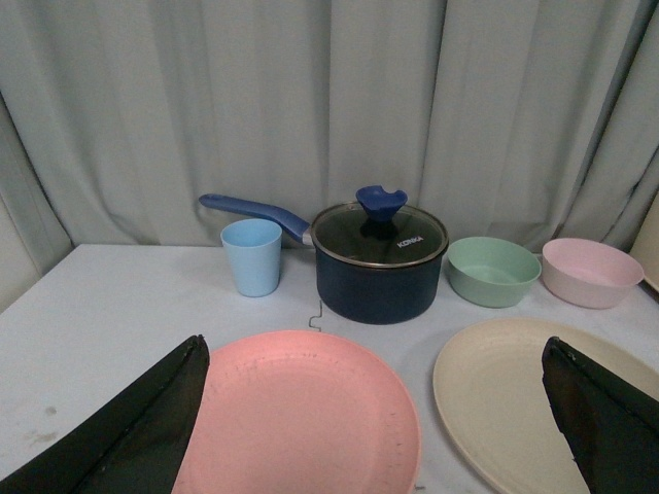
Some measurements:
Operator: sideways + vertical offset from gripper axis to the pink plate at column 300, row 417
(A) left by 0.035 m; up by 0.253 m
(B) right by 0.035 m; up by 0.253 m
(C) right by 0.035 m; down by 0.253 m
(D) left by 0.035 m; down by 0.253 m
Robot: D
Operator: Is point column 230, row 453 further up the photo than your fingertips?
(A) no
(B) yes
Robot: A
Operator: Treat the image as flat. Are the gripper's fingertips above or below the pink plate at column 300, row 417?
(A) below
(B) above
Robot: B
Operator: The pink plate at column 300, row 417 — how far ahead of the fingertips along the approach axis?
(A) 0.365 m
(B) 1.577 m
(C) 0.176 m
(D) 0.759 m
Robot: C
